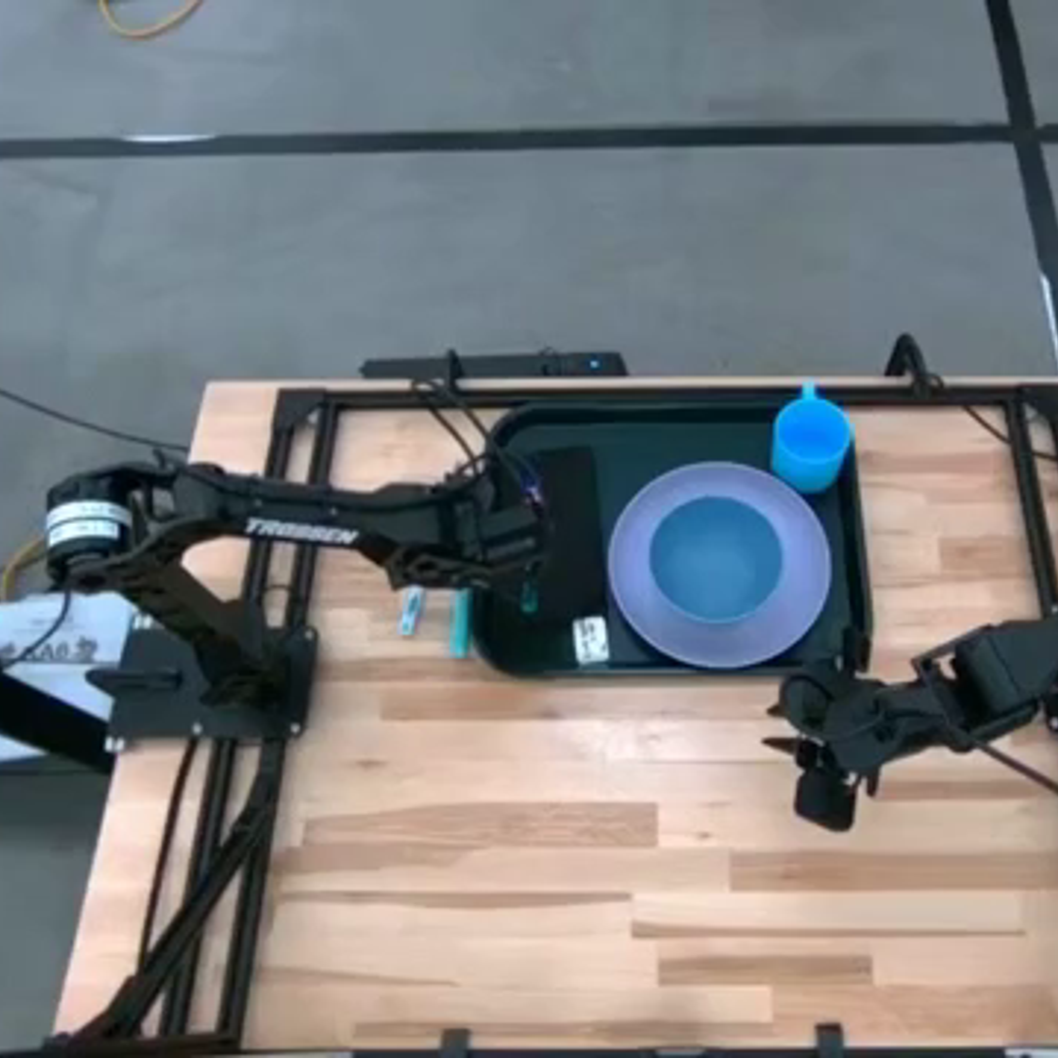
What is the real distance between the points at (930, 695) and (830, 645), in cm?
14.4
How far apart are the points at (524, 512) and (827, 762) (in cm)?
35.6
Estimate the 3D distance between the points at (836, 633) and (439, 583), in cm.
37.2
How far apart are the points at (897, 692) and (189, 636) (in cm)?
62.4
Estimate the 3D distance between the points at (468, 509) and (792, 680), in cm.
33.5
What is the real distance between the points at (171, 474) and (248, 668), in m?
0.278
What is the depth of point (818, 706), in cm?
79.1
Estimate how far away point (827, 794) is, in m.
0.802
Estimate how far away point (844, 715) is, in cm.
72.8
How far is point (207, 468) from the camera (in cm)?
70.3
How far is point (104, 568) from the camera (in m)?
0.671
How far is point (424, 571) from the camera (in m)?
0.828
